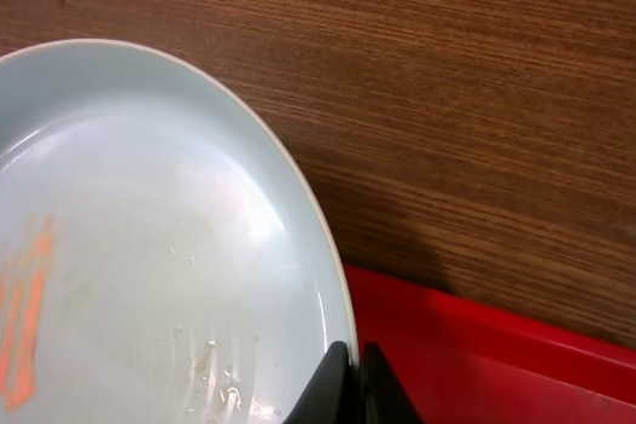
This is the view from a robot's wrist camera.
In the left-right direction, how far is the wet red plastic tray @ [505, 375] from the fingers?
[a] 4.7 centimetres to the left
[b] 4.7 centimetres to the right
[b]

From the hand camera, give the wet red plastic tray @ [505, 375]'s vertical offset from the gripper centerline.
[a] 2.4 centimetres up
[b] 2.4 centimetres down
[b]

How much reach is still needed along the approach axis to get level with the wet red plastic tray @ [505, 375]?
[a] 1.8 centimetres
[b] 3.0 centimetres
[a]

